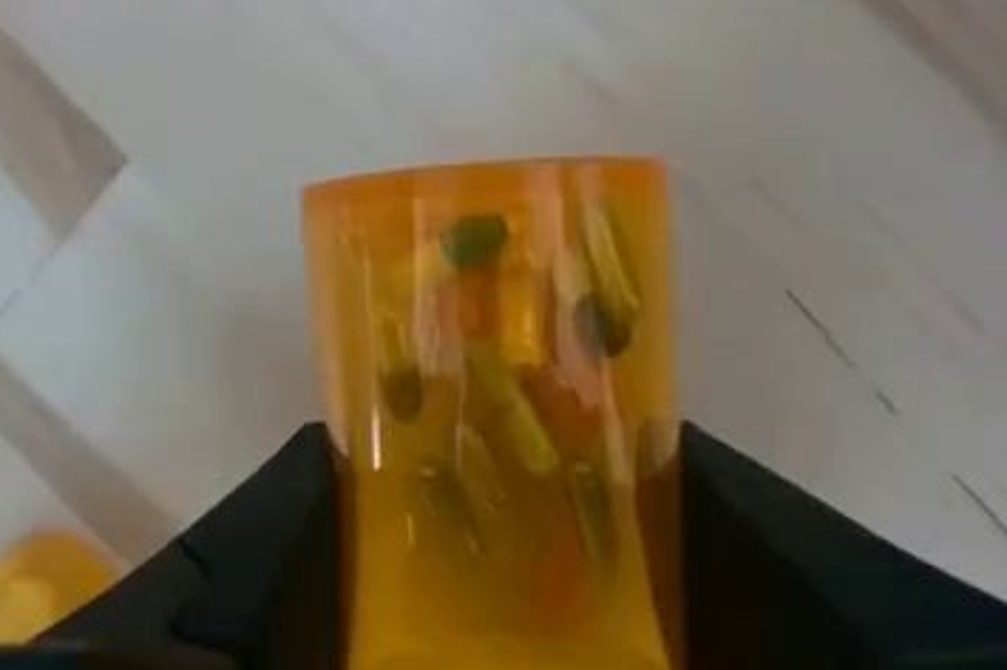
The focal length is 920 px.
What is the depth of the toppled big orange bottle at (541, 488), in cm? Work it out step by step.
Actual span ≈ 3.4 cm
Edges: (343, 500), (674, 480)
Span in pixels = sqrt((674 - 343)^2 + (500 - 480)^2) = 332 px
Depth = focal length * actual span / span in pixels = 920 * 3.4 / 332 = 9.4 cm
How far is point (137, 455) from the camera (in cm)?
12.9
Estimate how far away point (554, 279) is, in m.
0.090
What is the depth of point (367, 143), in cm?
11.7
